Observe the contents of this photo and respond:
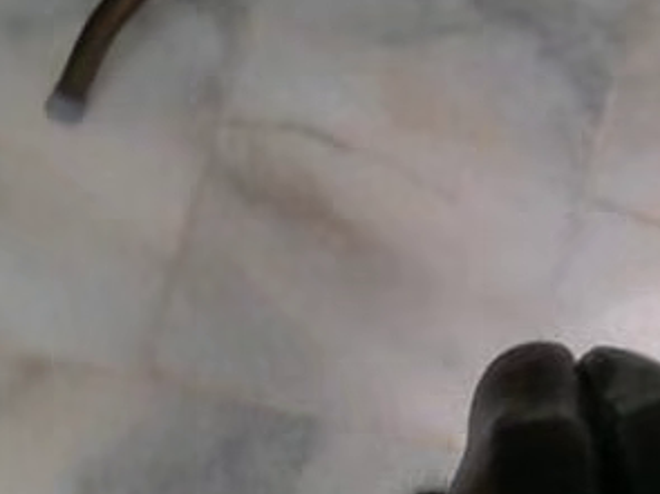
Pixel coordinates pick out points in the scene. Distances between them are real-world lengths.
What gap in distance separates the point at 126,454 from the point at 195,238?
166 mm

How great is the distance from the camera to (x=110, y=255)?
2.333 feet

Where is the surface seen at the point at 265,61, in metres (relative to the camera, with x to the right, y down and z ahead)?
(-0.047, -0.140, 0.717)

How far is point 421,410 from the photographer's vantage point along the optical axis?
0.635m

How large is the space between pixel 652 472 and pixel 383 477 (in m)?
0.588

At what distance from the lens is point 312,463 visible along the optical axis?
644mm

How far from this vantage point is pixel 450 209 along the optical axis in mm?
661

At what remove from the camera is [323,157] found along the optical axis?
69.0 centimetres

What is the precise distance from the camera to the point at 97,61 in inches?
27.29

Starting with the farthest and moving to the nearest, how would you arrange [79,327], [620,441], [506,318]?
[79,327], [506,318], [620,441]

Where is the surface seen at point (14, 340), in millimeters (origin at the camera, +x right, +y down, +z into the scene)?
(-231, 72, 714)

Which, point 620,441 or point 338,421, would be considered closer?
point 620,441

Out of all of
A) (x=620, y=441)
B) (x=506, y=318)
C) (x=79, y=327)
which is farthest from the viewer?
(x=79, y=327)

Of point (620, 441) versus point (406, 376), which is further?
point (406, 376)

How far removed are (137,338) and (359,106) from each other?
23.8 cm

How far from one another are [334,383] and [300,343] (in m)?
0.039

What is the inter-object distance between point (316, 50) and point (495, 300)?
0.236 m

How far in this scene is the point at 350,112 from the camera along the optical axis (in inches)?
27.28

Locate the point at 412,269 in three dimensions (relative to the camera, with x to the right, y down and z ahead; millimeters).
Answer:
(61, 17, 658)

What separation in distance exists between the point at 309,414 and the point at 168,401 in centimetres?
10.5

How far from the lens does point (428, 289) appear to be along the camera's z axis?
65.2 cm

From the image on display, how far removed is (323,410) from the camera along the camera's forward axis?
650 mm
